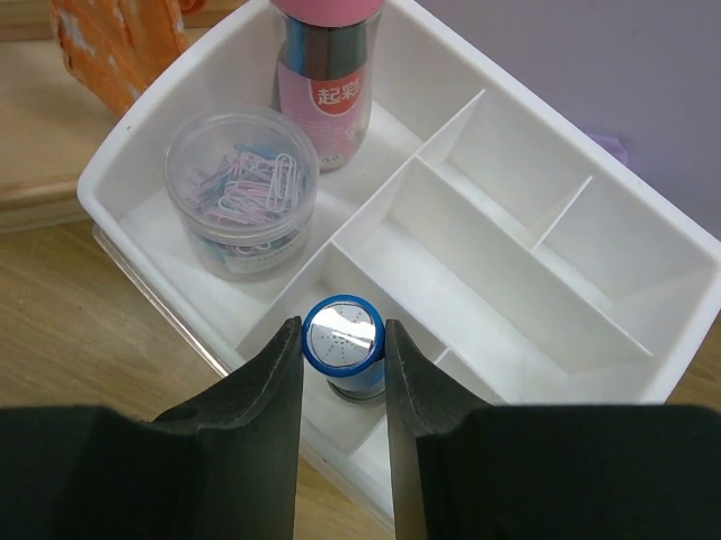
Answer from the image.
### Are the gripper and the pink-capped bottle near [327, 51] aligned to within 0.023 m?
No

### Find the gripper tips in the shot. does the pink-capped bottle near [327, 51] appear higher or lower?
Higher

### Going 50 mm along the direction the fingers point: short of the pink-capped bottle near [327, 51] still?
Yes

